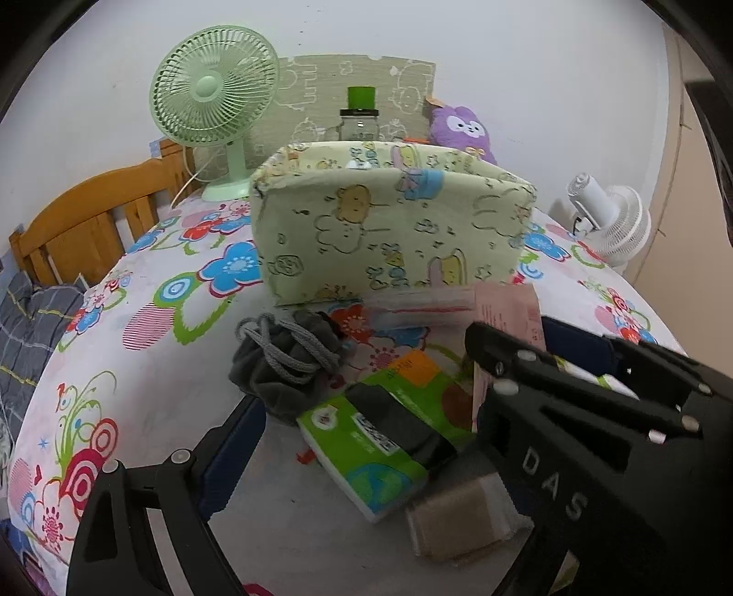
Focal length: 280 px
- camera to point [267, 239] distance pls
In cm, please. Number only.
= 16.0
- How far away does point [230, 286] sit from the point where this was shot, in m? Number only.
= 0.225
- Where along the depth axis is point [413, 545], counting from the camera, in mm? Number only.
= 92
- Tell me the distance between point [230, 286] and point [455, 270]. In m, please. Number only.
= 0.187
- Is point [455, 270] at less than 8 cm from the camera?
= No.
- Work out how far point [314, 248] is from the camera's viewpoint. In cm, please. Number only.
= 16.8
